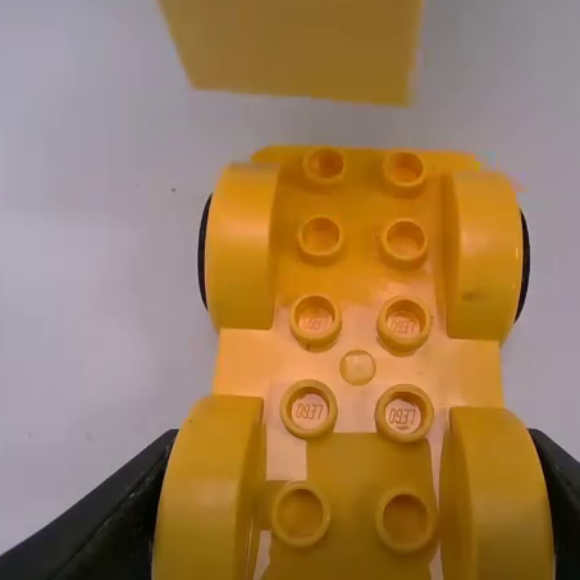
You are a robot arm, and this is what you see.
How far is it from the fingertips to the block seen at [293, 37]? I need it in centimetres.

About 7.3 centimetres.

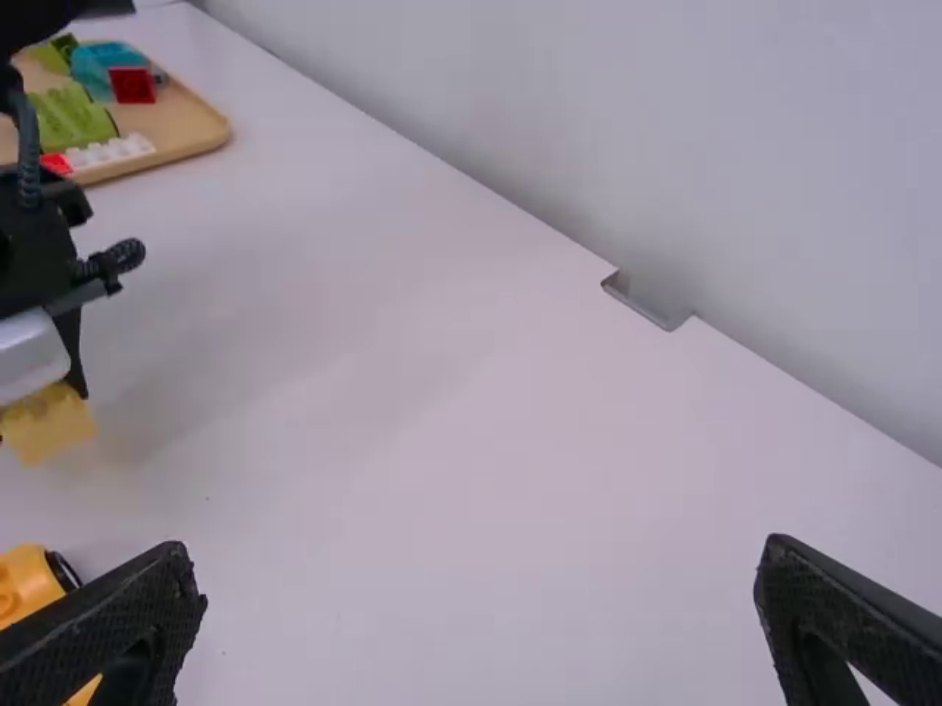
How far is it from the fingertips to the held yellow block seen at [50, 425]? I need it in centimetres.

About 25.6 centimetres.

